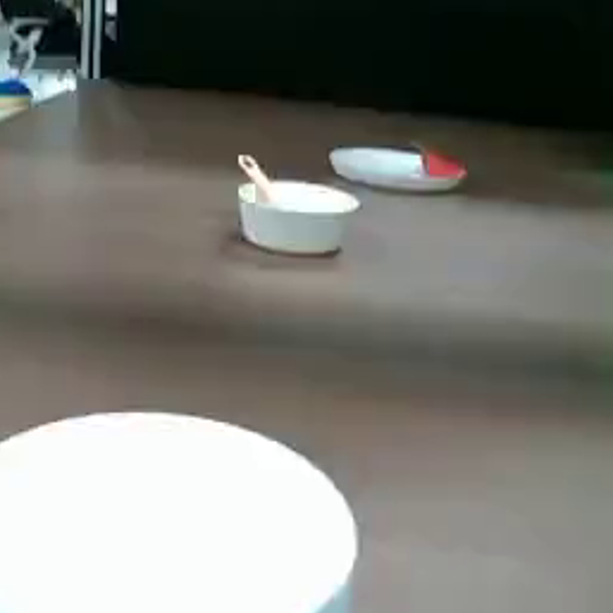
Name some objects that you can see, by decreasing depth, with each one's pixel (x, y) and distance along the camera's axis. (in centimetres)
red strawberry: [435, 163]; 127.8 cm
white plate: [399, 170]; 123.8 cm
white bowl: [301, 218]; 85.8 cm

